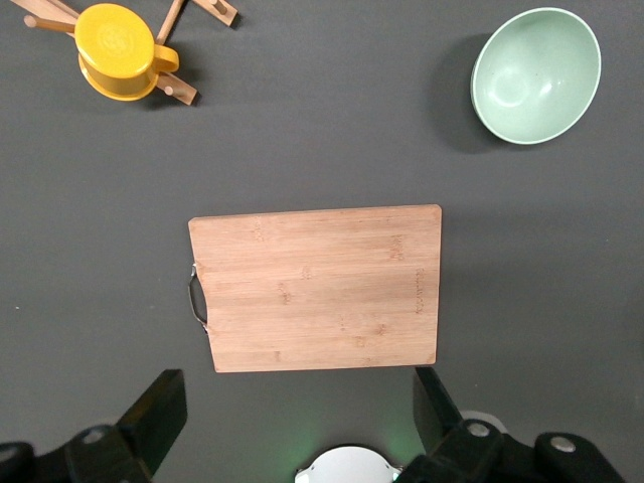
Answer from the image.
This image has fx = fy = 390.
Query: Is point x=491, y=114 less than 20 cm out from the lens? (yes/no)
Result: no
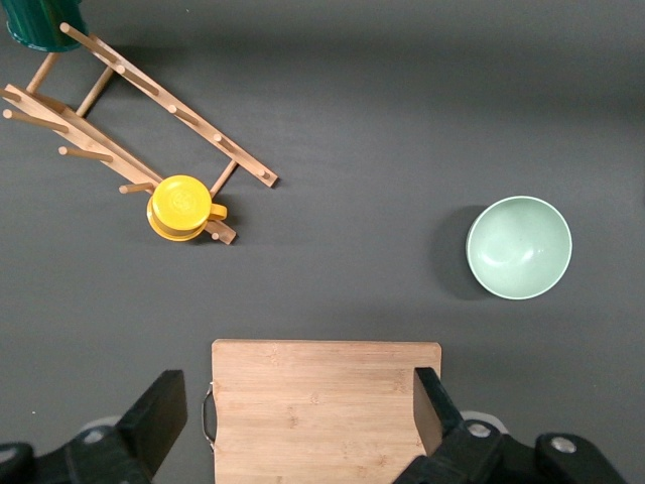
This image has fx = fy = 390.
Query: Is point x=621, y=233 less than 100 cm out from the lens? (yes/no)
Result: yes
